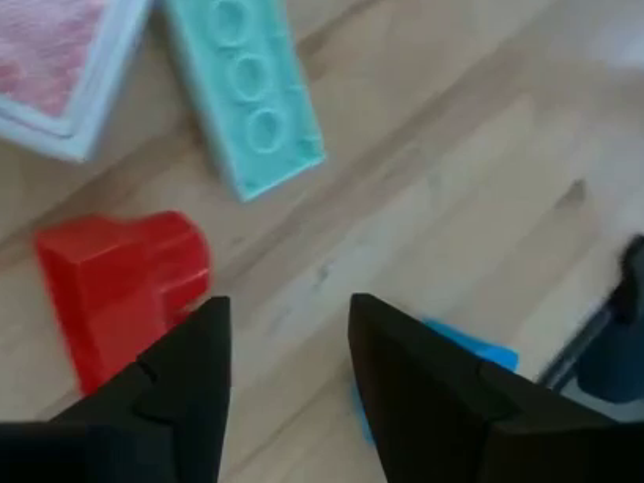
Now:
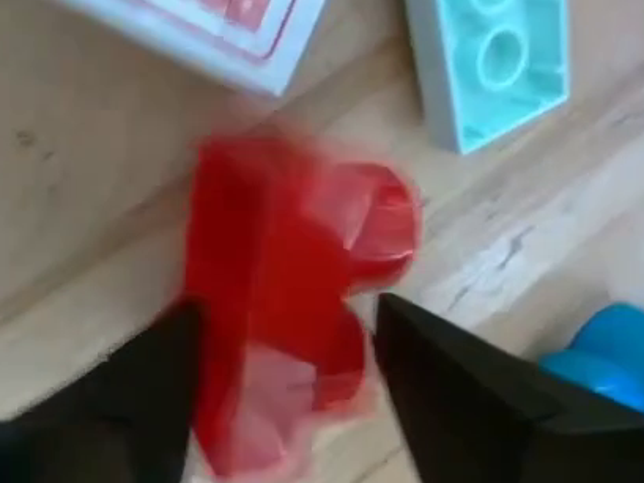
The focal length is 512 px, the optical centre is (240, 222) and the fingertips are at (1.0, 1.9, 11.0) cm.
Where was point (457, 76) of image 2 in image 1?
[232, 145]
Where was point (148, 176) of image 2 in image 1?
out of view
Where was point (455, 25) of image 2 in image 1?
[226, 110]
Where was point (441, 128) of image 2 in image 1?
[229, 182]
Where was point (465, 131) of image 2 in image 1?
[245, 183]
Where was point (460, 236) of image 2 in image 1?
[273, 267]
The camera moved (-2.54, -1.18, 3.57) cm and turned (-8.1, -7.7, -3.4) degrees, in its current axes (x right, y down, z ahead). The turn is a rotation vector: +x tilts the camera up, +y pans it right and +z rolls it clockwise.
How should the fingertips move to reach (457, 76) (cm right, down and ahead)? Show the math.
Same point in image 1: (232, 145)
Lens distortion: small
With the camera's turn undone = (232, 145) rotated by (8.1, 7.7, 3.4) degrees = (309, 70)
Disparity in x = 309 - 457 = -148 px
Pixels from centre = 309 - 240 = 69 px
Depth = (focal length * move right - pixels from centre * move ahead) / disparity = (512 * (-2.54) - 69 * 3.57) / (-148) = (-1300.48 - 246.33) / (-148) = -1546.81 / (-148) = 10.5 cm
Right of the camera = (x - centre x) * depth / focal length = (457 - 240) * 10.5 / 512 = 4.5 cm
Down from the camera = (y - centre y) * depth / focal length = (76 - 222) * 10.5 / 512 = -3.0 cm
From the fingertips = (right, down, depth) - fingertips = (4.5, -3.0, 10.5) - (1.0, 1.9, 11.0) = (3.5, -4.9, -0.5) cm
Between the fingers? no
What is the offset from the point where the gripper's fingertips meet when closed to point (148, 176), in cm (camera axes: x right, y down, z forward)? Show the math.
Same point in image 1: out of view, so can't triangulate
Depth: about 10.0 cm
Right of the camera = (x - centre x) * depth / focal length = (148 - 240) * 10.0 / 512 = -1.8 cm
Down from the camera = (y - centre y) * depth / focal length = (176 - 222) * 10.0 / 512 = -0.9 cm
From the fingertips = (right, down, depth) - fingertips = (-1.8, -0.9, 10.0) - (1.0, 1.9, 11.0) = (-2.8, -2.8, -1.0) cm
Between the fingers? no
